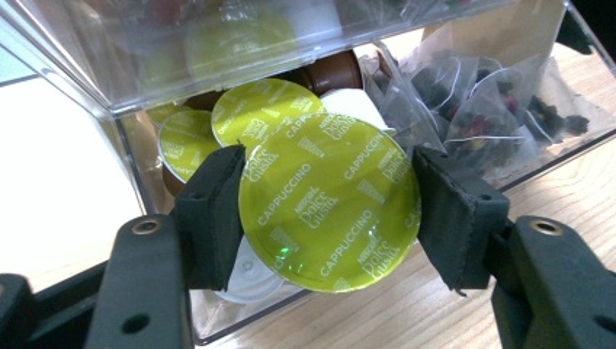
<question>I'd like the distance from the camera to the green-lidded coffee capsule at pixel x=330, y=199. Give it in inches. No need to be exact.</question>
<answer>~3 inches.</answer>
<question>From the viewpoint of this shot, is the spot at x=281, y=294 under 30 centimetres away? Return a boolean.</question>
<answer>True</answer>
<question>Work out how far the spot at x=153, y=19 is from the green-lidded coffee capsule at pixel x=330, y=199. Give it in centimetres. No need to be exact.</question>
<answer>~8 centimetres.</answer>
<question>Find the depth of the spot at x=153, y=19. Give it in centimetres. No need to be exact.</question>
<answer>~9 centimetres.</answer>
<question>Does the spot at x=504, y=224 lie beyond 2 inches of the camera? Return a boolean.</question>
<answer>True</answer>
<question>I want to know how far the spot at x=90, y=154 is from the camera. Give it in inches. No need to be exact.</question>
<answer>~11 inches.</answer>
